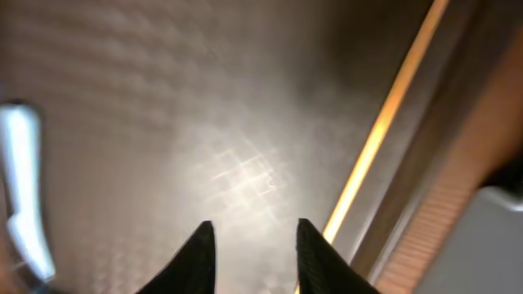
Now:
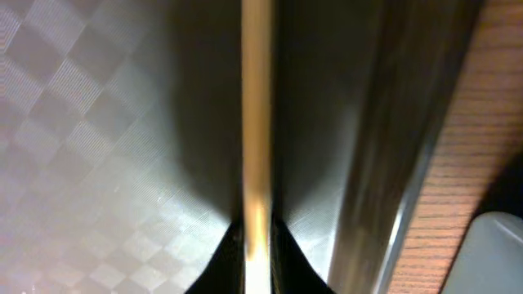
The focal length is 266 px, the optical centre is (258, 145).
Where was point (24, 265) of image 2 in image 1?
[188, 158]
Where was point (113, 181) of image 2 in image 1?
[273, 115]
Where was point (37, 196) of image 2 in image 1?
[223, 114]
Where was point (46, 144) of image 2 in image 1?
[245, 84]
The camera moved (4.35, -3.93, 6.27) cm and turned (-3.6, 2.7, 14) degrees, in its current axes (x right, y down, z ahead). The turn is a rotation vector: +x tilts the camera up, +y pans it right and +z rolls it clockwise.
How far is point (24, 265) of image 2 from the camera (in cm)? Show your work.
Match in image 1: (188, 158)
Lens distortion: small
Corrected for the turn = (188, 158) rotated by (3.6, -2.7, -14) degrees = (178, 160)
Parallax in x = 178 - 24 = 154 px
Pixels from centre = 178 - 258 = -80 px
Depth = (focal length * move right - pixels from centre * move ahead) / parallax = (266 * 4.35 - (-80) * 6.27) / 154 = (1157.1 - (-501.6)) / 154 = 1658.7 / 154 = 10.8 cm
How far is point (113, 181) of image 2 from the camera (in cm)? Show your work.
Match in image 1: (273, 115)
Lens distortion: small
Corrected for the turn = (273, 115) rotated by (3.6, -2.7, -14) degrees = (251, 97)
Parallax in x = 251 - 113 = 138 px
Pixels from centre = 251 - 258 = -7 px
Depth = (focal length * move right - pixels from centre * move ahead) / parallax = (266 * 4.35 - (-7) * 6.27) / 138 = (1157.1 - (-43.89)) / 138 = 1200.99 / 138 = 8.7 cm
